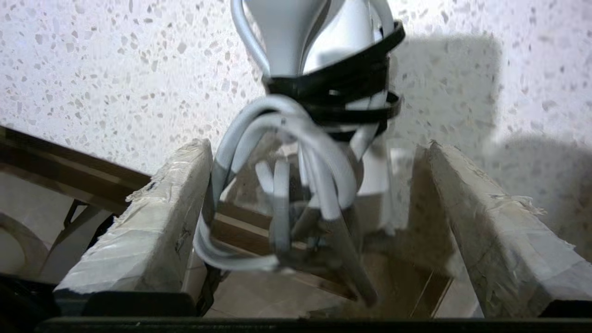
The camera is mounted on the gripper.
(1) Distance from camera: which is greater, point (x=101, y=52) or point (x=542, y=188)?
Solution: Point (x=101, y=52)
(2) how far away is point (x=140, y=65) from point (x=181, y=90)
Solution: 2.7 cm
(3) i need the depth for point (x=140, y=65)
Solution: 16.0 cm
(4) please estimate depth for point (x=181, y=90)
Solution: 15.8 cm
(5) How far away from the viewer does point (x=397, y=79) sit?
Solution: 13.4 cm
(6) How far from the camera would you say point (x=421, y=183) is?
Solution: 14.0 cm
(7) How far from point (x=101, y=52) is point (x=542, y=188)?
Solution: 23.2 cm
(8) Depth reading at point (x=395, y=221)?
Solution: 14.7 cm
